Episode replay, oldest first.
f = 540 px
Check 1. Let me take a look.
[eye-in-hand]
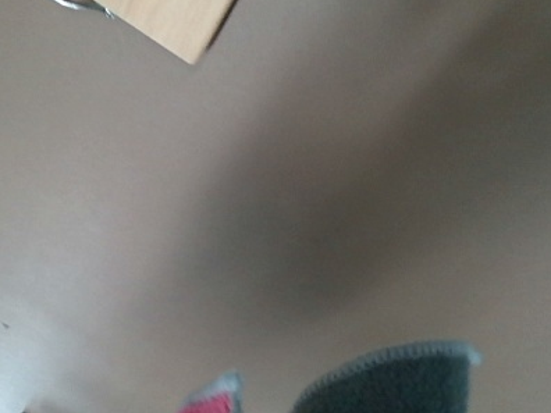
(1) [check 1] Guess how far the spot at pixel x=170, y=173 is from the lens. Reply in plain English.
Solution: That's 43.3 cm.
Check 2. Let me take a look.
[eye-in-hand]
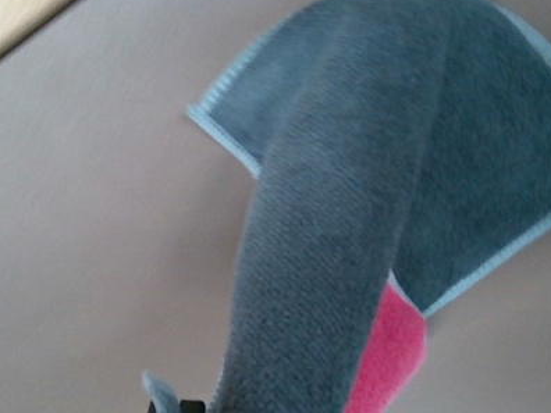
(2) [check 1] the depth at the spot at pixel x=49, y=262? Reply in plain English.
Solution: About 55.0 cm from the camera.
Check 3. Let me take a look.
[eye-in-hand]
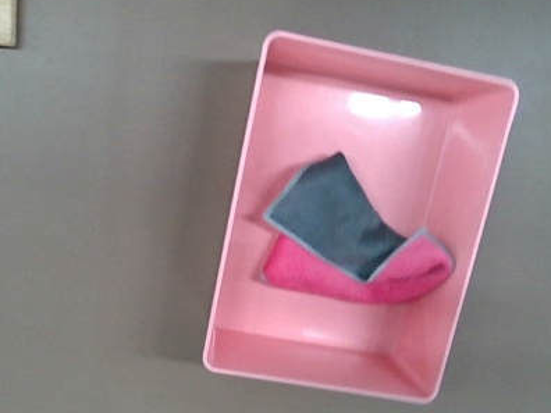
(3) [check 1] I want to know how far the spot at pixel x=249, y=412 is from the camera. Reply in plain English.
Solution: The camera is 63.6 cm from the spot at pixel x=249, y=412.
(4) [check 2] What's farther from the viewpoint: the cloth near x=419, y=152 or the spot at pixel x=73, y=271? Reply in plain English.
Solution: The spot at pixel x=73, y=271 is further.
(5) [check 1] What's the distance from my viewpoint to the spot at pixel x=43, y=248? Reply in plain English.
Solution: 53.7 cm from the camera.
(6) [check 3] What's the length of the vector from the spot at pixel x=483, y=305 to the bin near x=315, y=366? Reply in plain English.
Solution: Around 22.8 cm, point to point.
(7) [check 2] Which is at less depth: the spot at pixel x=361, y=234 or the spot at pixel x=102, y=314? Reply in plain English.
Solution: Going with the spot at pixel x=361, y=234.
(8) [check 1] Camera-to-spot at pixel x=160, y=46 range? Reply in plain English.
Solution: Roughly 36.5 cm from the viewpoint.
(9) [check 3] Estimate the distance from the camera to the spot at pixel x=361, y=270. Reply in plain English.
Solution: 59.3 cm from the camera.
